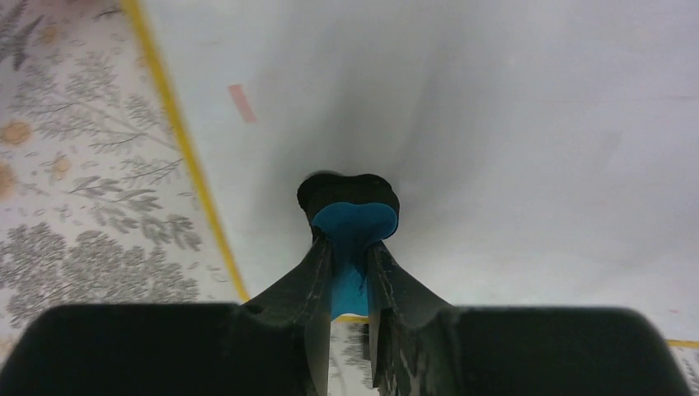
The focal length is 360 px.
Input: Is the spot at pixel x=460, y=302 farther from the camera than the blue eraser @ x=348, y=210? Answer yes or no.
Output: yes
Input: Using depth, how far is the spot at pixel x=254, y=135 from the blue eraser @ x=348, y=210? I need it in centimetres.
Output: approx. 4.3 centimetres
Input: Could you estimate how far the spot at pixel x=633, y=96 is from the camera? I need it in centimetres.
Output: approx. 10.9 centimetres
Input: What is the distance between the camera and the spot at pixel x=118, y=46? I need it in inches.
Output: approx. 10.8 inches
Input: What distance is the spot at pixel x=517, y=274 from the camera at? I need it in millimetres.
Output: approx. 178 millimetres
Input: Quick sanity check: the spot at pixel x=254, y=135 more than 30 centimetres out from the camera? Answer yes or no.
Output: no
